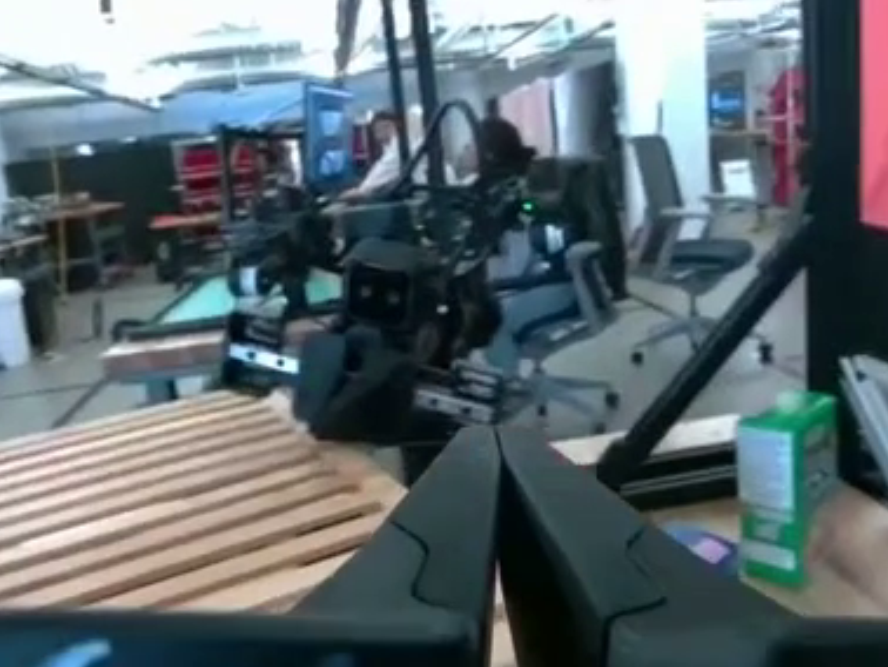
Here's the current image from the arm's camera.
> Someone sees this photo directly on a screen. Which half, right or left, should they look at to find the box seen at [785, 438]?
right
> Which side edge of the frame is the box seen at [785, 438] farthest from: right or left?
left
